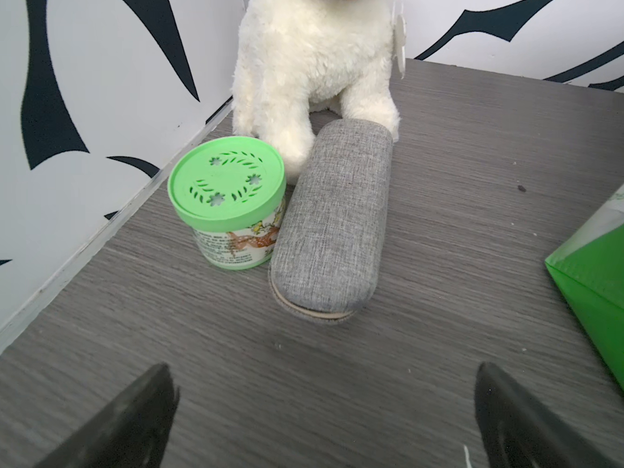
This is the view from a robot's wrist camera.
1. How far away does the grey case at (331, 222) sit from the point where this was shot? Round it.
7 inches
2. Which is further off, the surface at (517, 5) or the surface at (603, 460)?
the surface at (517, 5)
3. 5 inches: is the plush dog at (316, 33) farther than that from the camera? Write 1 for yes and 0 for no.
1
4. What's the depth to the green-lidded tub at (228, 182)? Round it.
7 inches
